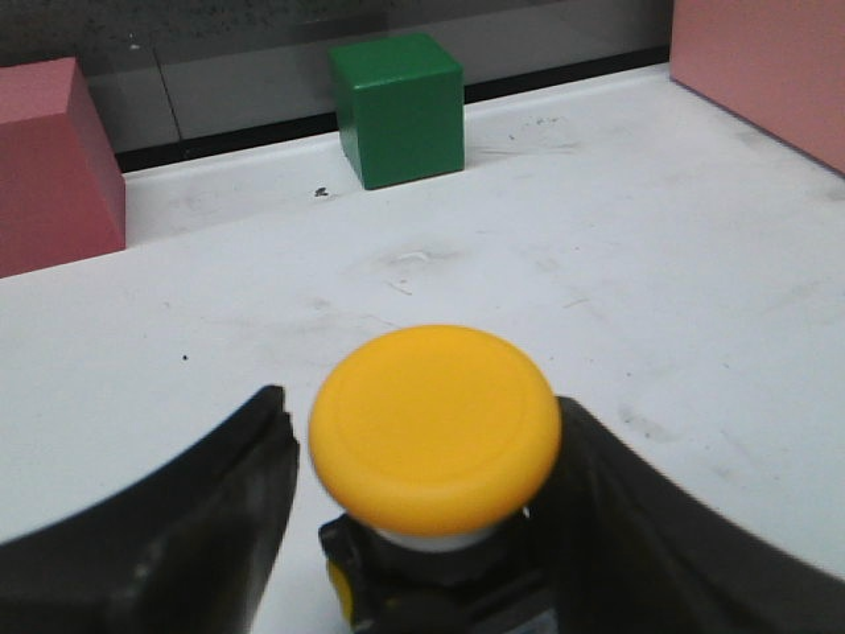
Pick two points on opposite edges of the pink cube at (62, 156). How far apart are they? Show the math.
Actual size ≈ 8.2 cm
Edges: (62, 60), (62, 262)
Size in pixels = 262 - 60 = 202 px
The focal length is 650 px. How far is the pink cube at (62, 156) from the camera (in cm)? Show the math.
Distance from the camera = focal length × actual size / size in pixels = 650 × 8.2 / 202 = 26.4 cm
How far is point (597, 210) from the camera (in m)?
0.272
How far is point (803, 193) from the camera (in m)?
0.272
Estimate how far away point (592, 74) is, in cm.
38.2
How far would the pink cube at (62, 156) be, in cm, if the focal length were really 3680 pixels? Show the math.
Distance from the camera = focal length × actual size / size in pixels = 3680 × 8.2 / 202 = 149.4 cm
